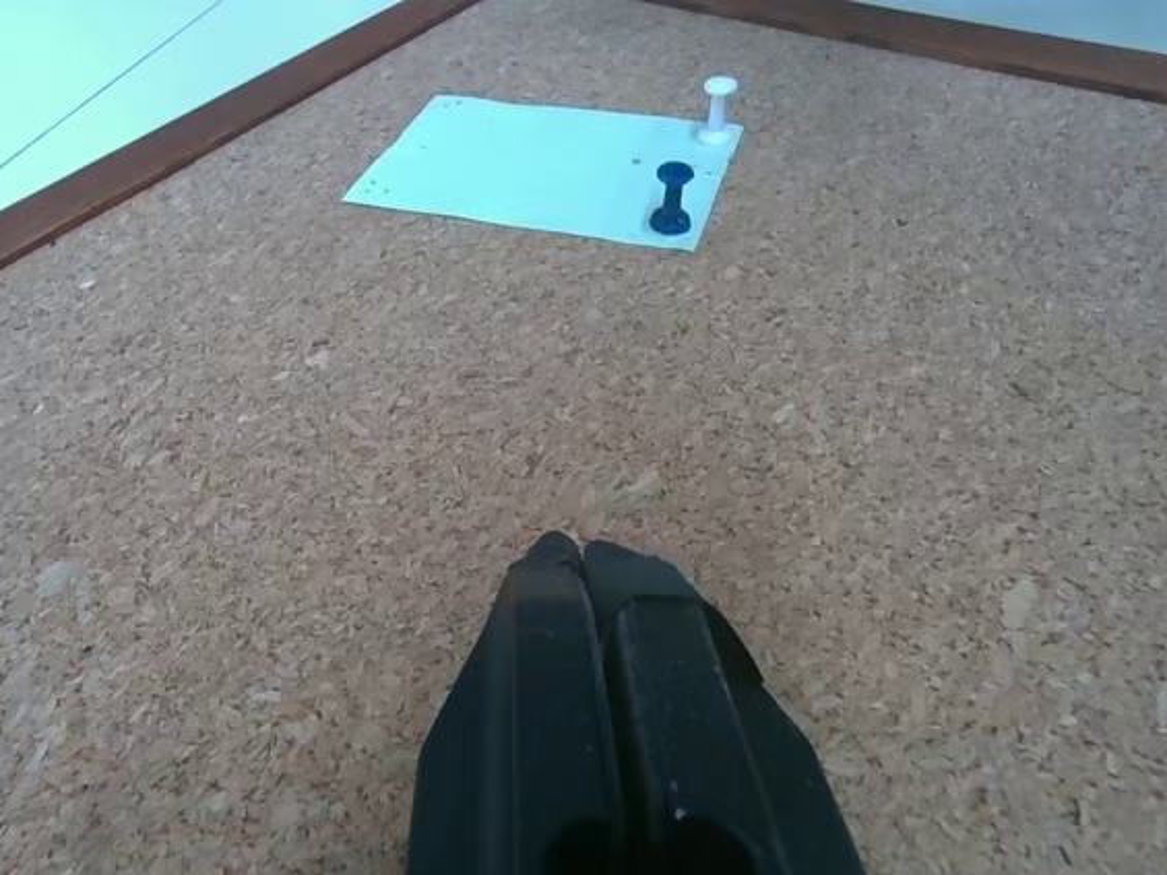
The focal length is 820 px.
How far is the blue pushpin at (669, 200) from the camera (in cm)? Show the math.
Actual size ~ 1.3 cm
Edges: (668, 234), (671, 161)
Apparent size = sqrt((671 - 668)**2 + (234 - 161)**2) = 73 px
Distance from the camera = focal length * actual size / apparent size = 820 * 1.3 / 73 = 14.6 cm
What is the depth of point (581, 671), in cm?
7.0
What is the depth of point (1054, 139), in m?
0.168
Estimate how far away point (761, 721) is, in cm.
6.8
